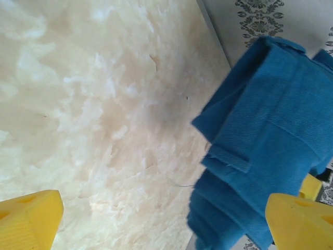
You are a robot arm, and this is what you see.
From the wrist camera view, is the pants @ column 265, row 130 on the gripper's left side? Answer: No
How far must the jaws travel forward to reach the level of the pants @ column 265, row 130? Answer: ~132 mm
